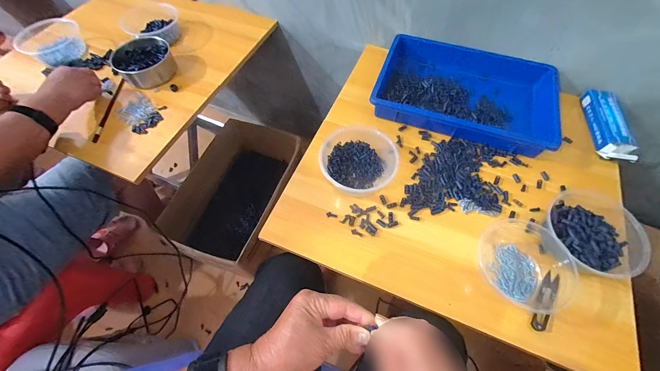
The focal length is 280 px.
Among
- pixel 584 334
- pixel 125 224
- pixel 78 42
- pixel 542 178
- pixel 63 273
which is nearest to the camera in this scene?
pixel 584 334

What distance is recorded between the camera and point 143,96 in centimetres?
72.3

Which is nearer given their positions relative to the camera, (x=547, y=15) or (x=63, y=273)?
(x=547, y=15)

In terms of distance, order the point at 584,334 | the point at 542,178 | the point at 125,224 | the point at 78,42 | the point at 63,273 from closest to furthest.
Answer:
the point at 584,334
the point at 542,178
the point at 63,273
the point at 78,42
the point at 125,224

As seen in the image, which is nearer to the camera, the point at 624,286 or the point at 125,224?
the point at 624,286

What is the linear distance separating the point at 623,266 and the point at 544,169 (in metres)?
0.203

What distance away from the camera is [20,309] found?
0.624 m

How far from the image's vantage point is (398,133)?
2.017 feet

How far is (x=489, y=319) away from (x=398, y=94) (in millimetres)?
474

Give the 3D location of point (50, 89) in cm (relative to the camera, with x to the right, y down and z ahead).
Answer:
(-57.8, -20.0, 58.3)

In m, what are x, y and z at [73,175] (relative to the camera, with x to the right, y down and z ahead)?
(-0.603, -0.023, 0.662)

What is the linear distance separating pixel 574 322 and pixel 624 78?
0.549 m

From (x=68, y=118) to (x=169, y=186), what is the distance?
64.8cm

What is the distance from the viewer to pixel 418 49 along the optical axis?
0.700 m

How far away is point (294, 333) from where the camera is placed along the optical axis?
279mm

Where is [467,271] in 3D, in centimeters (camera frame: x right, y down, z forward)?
(22.6, 14.1, 46.2)

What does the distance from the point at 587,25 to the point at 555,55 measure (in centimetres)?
6.8

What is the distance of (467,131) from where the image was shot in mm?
603

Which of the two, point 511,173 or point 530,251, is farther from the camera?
point 511,173

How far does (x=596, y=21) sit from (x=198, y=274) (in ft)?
4.074

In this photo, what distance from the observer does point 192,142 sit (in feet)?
3.185

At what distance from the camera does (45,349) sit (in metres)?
0.612

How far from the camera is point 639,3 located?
520 millimetres
